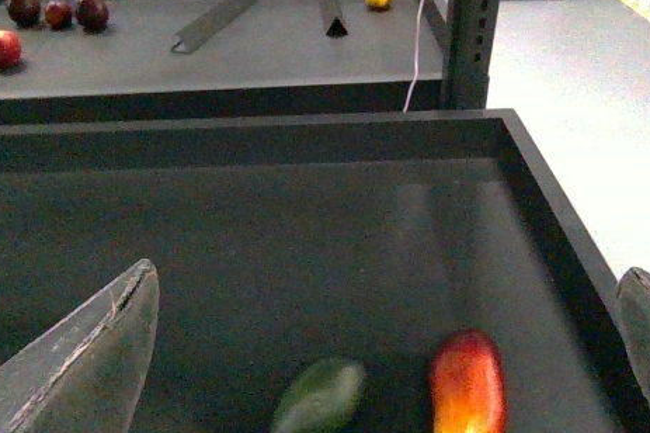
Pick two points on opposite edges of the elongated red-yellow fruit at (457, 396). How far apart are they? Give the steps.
Real size: about 6.0 cm
Endpoints: (432, 399), (504, 393)
Apparent size = sqrt((504 - 432)^2 + (399 - 393)^2) = 72 px
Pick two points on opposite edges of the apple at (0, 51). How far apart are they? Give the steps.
Real size: about 7.8 cm
Endpoints: (0, 30), (0, 68)
Apparent size = 68 - 30 = 38 px
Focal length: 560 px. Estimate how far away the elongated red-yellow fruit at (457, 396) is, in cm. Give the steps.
Distance = focal length * real size / apparent size = 560 * 6.0 / 72 = 46.7 cm
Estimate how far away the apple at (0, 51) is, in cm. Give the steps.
Distance = focal length * real size / apparent size = 560 * 7.8 / 38 = 114.9 cm
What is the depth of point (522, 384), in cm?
51.9
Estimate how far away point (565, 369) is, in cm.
53.4
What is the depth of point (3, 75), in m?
1.120
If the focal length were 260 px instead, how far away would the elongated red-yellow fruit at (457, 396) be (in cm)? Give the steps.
Distance = focal length * real size / apparent size = 260 * 6.0 / 72 = 21.7 cm
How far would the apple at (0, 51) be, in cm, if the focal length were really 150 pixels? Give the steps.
Distance = focal length * real size / apparent size = 150 * 7.8 / 38 = 30.8 cm
